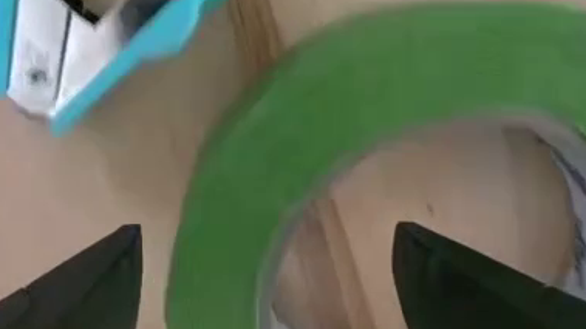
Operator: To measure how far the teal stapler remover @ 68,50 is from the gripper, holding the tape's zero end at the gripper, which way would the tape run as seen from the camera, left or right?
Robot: left
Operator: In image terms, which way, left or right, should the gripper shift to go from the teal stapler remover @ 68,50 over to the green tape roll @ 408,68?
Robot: right
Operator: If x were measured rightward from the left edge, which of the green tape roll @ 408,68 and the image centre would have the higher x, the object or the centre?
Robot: the object
